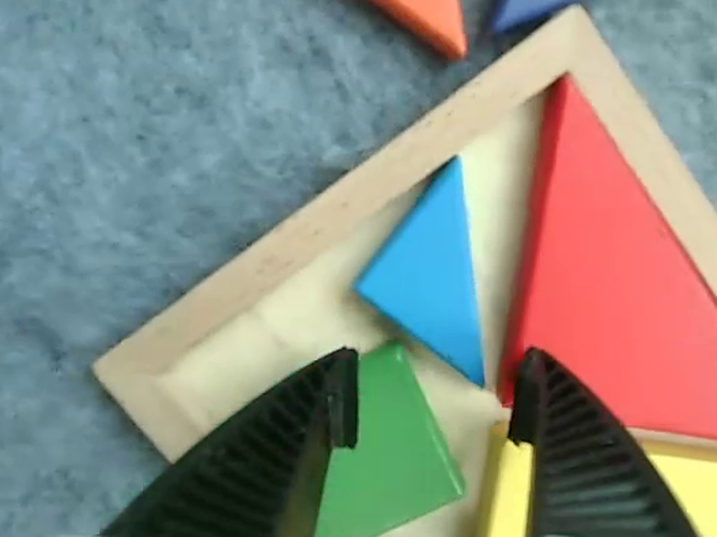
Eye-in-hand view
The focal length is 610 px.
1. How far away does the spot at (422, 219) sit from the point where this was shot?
4.7 inches.
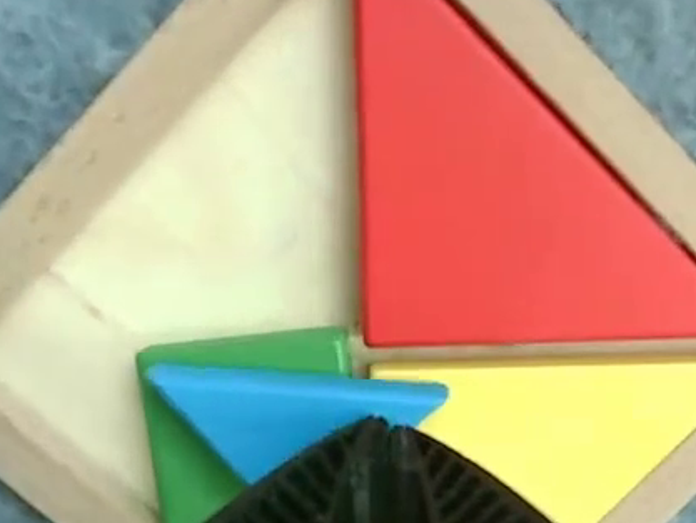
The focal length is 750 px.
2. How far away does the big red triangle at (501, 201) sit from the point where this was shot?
4.8 inches.
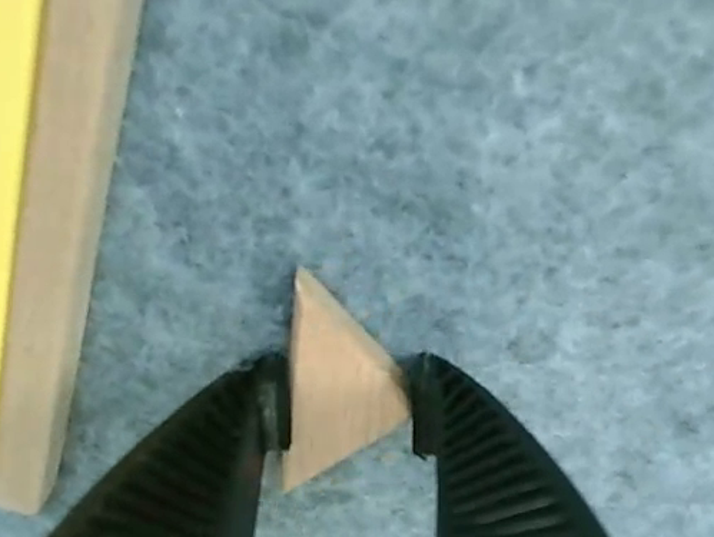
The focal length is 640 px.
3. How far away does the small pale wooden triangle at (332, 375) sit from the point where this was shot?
4.3 inches.
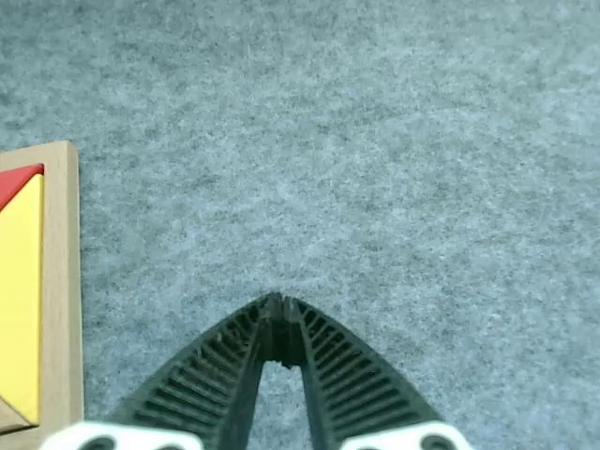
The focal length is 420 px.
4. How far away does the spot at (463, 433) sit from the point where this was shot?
5.4 inches.
